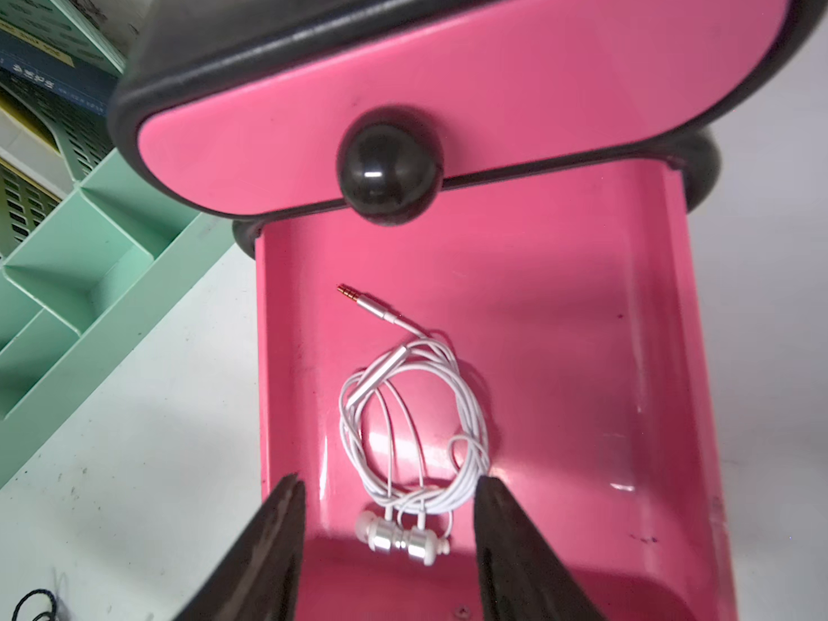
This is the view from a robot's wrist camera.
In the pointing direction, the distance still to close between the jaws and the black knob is 4cm.
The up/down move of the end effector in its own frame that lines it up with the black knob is 7cm up.
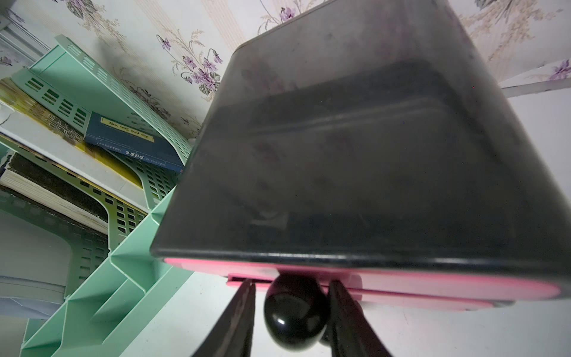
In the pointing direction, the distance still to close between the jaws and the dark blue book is 27cm.
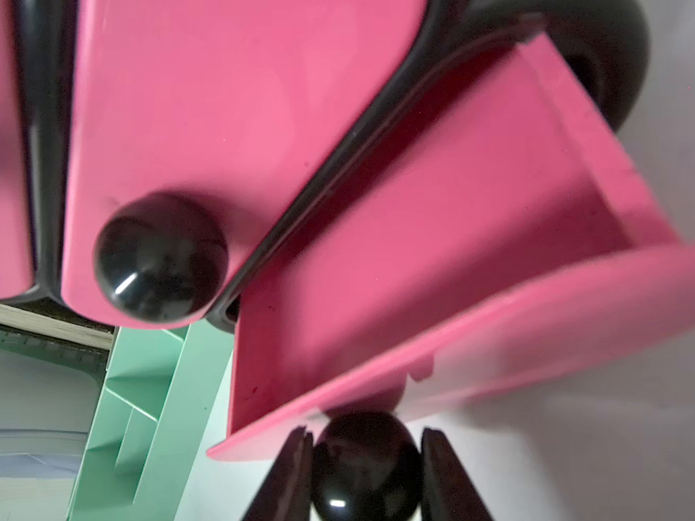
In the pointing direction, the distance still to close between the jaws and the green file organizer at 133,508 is 13cm.
